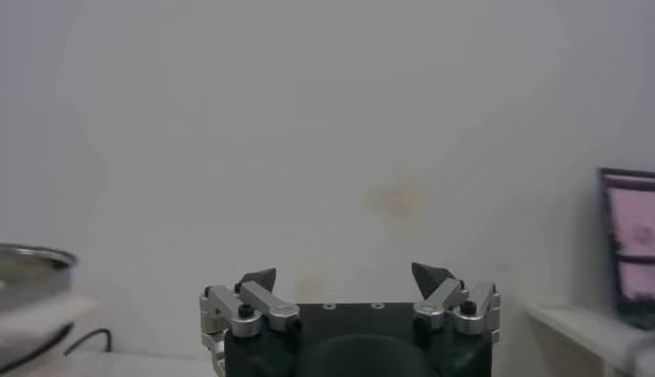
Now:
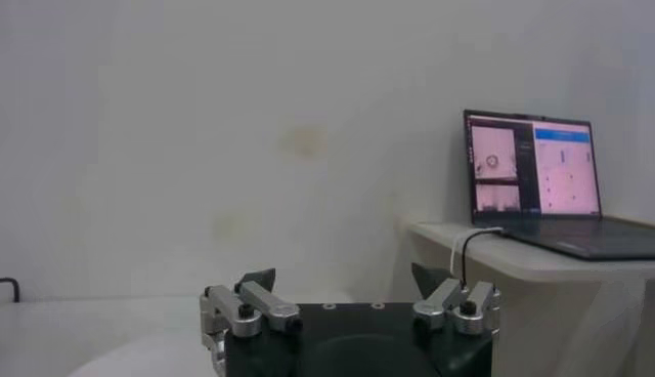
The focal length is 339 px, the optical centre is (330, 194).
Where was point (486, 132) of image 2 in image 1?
[632, 197]
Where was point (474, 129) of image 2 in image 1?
[613, 192]
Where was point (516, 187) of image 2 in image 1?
out of view
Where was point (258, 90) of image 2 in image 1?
[353, 147]
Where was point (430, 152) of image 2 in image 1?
[552, 218]
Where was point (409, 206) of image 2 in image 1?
[525, 282]
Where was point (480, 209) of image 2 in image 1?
[630, 296]
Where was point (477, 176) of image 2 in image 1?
[621, 252]
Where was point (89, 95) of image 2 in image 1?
[191, 152]
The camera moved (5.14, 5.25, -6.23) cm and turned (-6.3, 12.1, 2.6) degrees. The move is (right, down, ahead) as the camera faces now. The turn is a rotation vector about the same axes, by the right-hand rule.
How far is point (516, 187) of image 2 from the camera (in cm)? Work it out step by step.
Same point in image 1: out of view, so can't triangulate
Depth ≈ 74.9 cm
